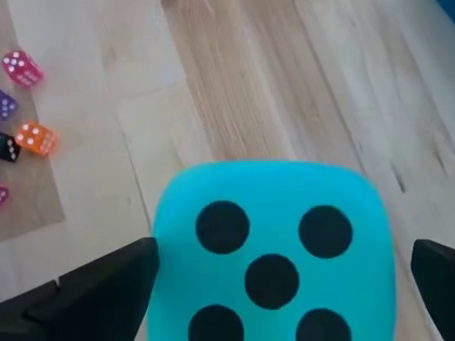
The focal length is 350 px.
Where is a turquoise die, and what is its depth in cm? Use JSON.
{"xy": [270, 314], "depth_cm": 10.5}
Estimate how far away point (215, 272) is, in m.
0.107
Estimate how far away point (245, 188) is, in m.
0.110
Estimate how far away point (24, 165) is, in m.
0.194
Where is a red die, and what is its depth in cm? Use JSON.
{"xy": [21, 67], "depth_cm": 19.0}
